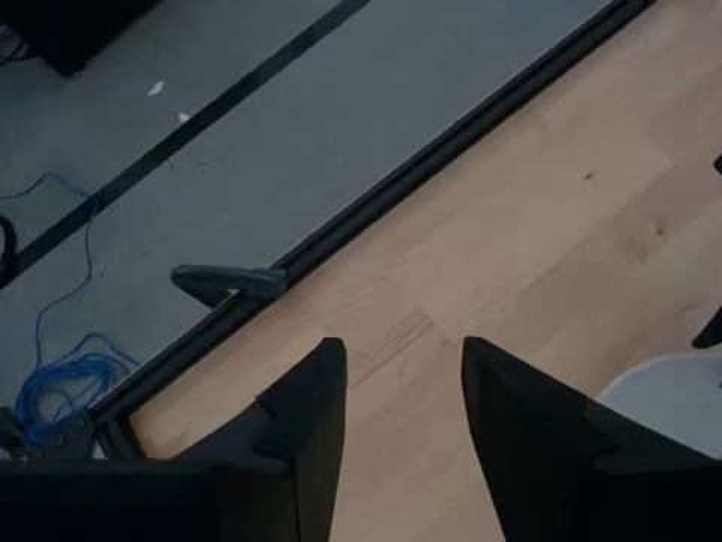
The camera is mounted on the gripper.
Q1. The black frame rail is to the right of the end effector, true? (Y/N)
A1. N

Q2. Determine the axial distance between the fingertips and the black frame rail.
A2. Roughly 299 mm

